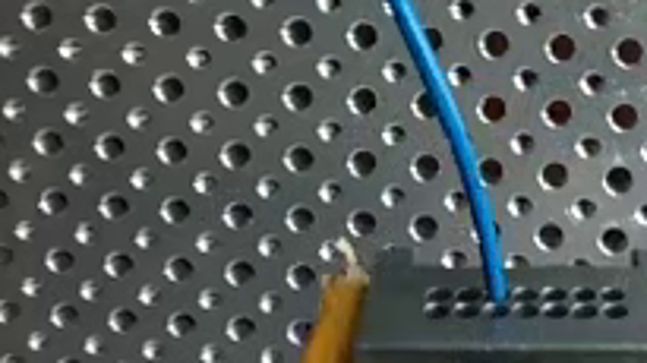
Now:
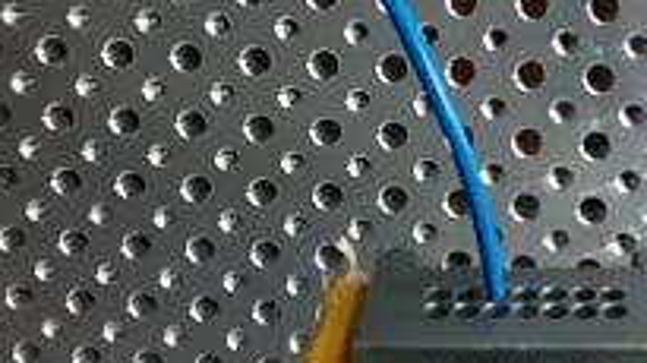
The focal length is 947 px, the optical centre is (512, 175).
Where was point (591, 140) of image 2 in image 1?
[614, 174]
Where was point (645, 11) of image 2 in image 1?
out of view
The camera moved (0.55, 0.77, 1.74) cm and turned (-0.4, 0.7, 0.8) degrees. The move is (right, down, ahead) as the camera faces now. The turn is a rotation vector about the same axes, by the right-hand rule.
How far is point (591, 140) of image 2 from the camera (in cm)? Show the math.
In image 1: (614, 174)
Lens distortion: small
With the camera's turn undone = (614, 174) rotated by (0.4, -0.7, -0.8) degrees = (602, 166)
Shift in y = 166 - 140 = 26 px
Pixels from centre = 166 - 175 = -9 px
Depth = (focal length * move down - pixels from centre * move ahead) / shift = (947 * 0.77 - (-9) * 1.74) / 26 = (729.19 - (-15.66)) / 26 = 744.85 / 26 = 28.6 cm
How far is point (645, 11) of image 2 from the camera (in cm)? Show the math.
In image 1: out of view, so can't triangulate
Depth ≈ 26.6 cm
